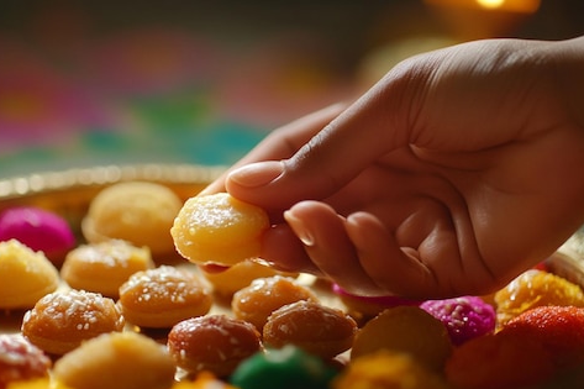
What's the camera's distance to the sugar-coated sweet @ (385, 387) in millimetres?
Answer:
470
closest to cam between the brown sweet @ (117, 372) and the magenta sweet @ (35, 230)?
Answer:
brown sweet
